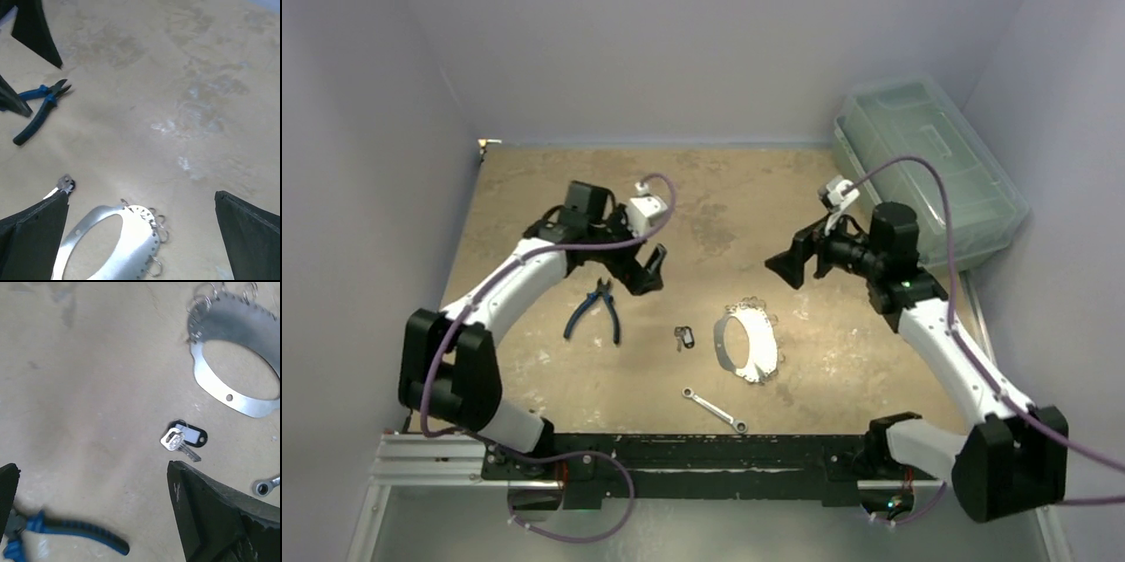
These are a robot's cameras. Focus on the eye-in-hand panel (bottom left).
The left/right gap between the gripper fingers and the dark tag near x=195, y=436 measures 10.5 cm right.
The gripper's remaining advance to be level with the dark tag near x=195, y=436 is 9.7 cm.
